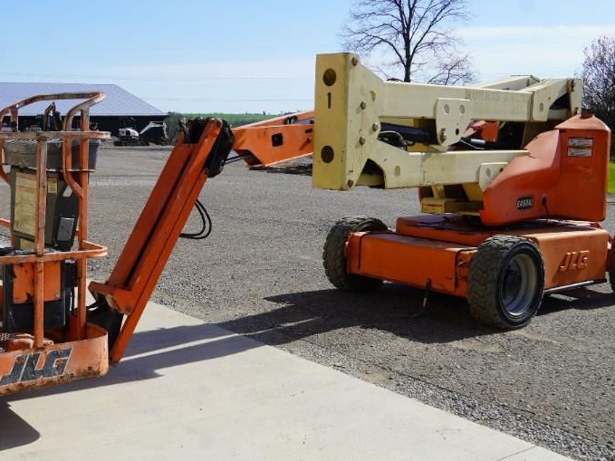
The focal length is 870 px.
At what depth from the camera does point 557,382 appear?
5.78 meters

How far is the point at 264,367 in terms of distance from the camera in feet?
19.2

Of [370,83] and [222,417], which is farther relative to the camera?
[370,83]

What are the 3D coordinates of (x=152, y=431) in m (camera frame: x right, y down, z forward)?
(-0.84, 1.09, 4.65)

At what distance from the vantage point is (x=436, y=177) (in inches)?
286

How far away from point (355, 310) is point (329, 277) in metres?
0.72

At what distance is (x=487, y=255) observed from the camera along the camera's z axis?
6.95 meters

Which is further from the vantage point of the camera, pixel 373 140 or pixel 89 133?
pixel 373 140

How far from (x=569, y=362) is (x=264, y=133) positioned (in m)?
2.70

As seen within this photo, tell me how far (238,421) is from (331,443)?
1.86ft

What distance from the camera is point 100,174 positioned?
2530 cm

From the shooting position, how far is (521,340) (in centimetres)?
687

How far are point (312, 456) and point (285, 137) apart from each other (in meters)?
2.67

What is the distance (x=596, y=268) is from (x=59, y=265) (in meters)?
5.47

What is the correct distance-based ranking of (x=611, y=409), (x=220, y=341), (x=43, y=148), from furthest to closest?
(x=220, y=341) → (x=611, y=409) → (x=43, y=148)

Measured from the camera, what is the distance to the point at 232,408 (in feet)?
16.6

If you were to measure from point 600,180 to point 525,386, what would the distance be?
3111mm

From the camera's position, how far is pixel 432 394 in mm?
5471

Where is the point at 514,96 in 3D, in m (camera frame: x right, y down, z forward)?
(1.87, -1.21, 8.02)

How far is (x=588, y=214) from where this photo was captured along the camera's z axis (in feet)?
26.9

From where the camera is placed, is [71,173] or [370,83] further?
[370,83]

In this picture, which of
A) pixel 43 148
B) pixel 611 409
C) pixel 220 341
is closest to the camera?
pixel 43 148

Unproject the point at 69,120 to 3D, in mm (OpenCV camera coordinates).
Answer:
(-1314, -605, 4723)
